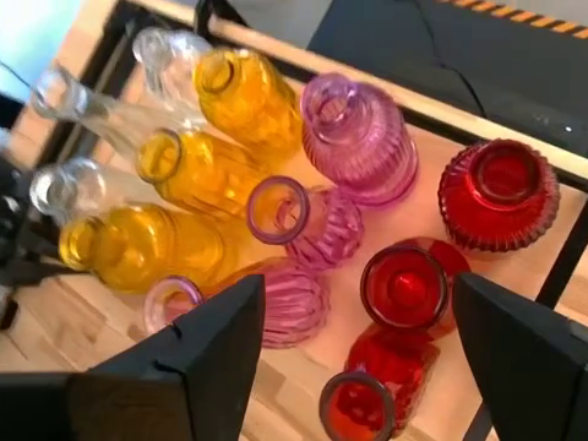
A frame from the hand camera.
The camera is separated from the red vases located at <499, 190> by 16 centimetres.
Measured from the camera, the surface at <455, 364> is 27 centimetres away.
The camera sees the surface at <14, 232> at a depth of 47 centimetres.
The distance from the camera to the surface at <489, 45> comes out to 98 centimetres.
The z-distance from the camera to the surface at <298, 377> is 46 centimetres.
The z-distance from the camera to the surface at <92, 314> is 59 centimetres.
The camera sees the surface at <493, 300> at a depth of 8 centimetres.
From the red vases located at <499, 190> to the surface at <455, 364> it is 15 centimetres.
